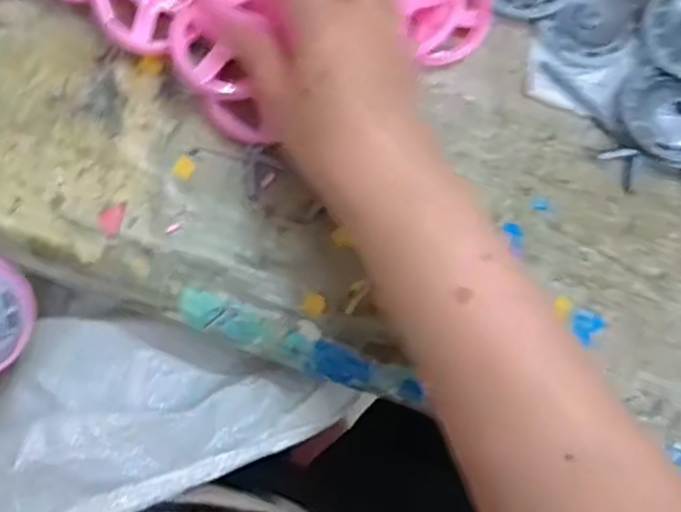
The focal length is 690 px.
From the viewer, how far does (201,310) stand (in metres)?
0.360

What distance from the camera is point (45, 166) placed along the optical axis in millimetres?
353

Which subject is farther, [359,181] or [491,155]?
[491,155]

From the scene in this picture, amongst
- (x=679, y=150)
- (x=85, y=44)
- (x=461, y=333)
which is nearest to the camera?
(x=461, y=333)

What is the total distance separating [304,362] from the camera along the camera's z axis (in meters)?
0.368

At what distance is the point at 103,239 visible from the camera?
1.165ft

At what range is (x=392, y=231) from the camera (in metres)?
0.282

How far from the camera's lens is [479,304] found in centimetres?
27.6

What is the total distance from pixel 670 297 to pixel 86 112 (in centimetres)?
33.1

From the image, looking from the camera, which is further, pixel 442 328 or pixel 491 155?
pixel 491 155

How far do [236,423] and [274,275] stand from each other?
8.9 cm

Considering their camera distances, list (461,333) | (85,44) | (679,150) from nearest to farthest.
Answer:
(461,333)
(85,44)
(679,150)

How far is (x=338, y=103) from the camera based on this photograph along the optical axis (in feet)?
0.933

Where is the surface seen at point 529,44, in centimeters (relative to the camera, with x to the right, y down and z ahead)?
(10.6, -12.2, 40.6)

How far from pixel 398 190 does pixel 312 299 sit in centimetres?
10.7

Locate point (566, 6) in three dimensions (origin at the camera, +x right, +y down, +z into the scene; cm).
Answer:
(12.6, -14.2, 40.3)

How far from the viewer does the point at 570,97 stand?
0.407 m

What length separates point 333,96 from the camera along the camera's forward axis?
0.286 meters

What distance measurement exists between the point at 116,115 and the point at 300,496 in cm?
30.0

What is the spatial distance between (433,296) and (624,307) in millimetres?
164

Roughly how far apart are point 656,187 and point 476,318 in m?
0.191

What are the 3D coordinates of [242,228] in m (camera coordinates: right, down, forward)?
(-0.054, -0.015, 0.366)

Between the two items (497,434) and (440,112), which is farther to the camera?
(440,112)
